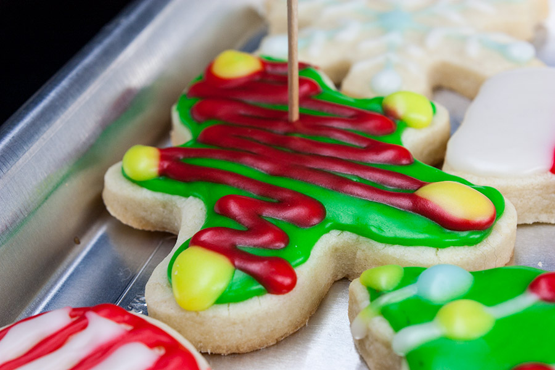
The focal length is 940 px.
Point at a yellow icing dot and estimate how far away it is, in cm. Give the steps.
Pixel: (458, 200)
Edges: (420, 187), (494, 212)
Span in pixels = √((494 − 420)² + (212 − 187)²) = 78 px
Physical span ≈ 1.5 cm
Depth = focal length × physical span ÷ span in pixels = 940 × 1.5 ÷ 78 = 18.1 cm
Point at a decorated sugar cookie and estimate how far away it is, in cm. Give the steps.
Pixel: (291, 202)
Edges: (115, 214), (494, 190)
Span in pixels = √((494 − 115)² + (214 − 190)²) = 380 px
Physical span ≈ 7.7 cm
Depth = focal length × physical span ÷ span in pixels = 940 × 7.7 ÷ 380 = 19.0 cm
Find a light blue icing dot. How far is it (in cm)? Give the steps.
Pixel: (443, 283)
Edges: (416, 288), (473, 278)
Span in pixels = √((473 − 416)² + (288 − 278)²) = 58 px
Physical span ≈ 1.1 cm
Depth = focal length × physical span ÷ span in pixels = 940 × 1.1 ÷ 58 = 17.8 cm
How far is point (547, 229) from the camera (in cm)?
20.4
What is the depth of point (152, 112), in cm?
23.6
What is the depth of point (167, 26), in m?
0.244
